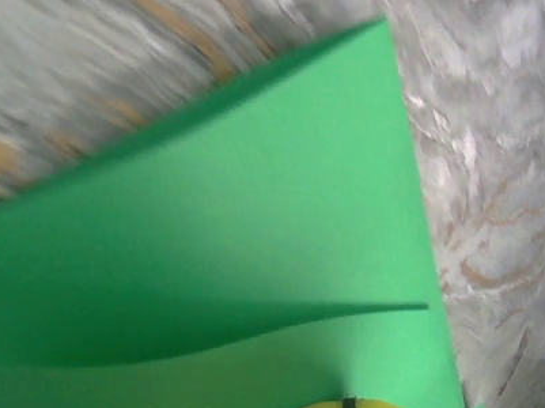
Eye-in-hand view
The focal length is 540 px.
Input: Tell me the distance from the camera to the paper at (238,215). Answer in cm. Number only.
Output: 7.1
Input: Give me the range from the camera to pixel (222,7). Answer in cm. Number only.
Output: 7.4
Input: Estimate the distance between the camera and pixel (135,12). Answer in cm. Number only.
Output: 6.7
Input: Give the depth of pixel (269,290) relative to the camera. Answer in cm. Number only.
Output: 7.7
Input: Tell me which of pixel (423,264) and pixel (184,407) is more distant from the lens.
Output: pixel (423,264)
